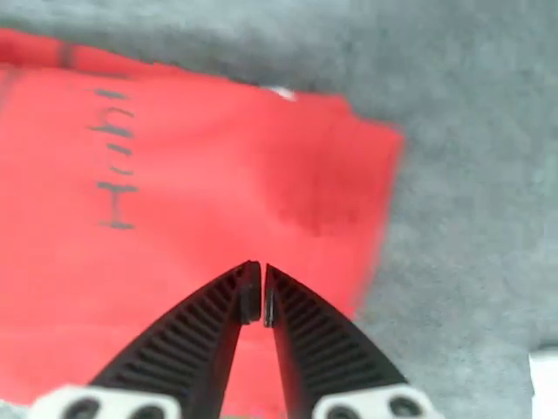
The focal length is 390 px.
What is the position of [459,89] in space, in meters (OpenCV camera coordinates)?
(0.061, -0.042, 0.139)

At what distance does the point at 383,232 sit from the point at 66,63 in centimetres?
13.3

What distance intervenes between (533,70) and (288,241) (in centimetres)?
10.5

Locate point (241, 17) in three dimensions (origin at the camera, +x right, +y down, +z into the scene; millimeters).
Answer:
(-15, -64, 131)

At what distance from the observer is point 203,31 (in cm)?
13.3

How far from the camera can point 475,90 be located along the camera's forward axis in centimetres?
13.9

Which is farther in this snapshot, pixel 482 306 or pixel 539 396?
pixel 539 396

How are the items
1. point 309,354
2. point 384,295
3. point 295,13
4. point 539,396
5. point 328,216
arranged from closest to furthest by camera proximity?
point 309,354 → point 295,13 → point 328,216 → point 384,295 → point 539,396

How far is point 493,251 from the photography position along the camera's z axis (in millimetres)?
166

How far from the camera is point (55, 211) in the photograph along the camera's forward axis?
149 millimetres

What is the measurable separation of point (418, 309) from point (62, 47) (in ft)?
0.582

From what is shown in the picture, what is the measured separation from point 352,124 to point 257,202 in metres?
0.045

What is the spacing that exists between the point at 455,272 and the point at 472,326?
0.033 meters

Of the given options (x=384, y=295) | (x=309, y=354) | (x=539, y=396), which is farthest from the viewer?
(x=539, y=396)

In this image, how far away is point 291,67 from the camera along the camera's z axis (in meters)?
0.137

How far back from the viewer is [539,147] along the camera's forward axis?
0.146 metres

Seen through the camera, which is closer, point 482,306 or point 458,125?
point 458,125

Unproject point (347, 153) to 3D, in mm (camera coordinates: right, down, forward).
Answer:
(21, -20, 141)

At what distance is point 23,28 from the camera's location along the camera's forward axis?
0.135 metres

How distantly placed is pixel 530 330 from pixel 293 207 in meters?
0.131

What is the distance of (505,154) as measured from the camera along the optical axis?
0.148 m

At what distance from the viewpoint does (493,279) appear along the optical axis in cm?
17.2
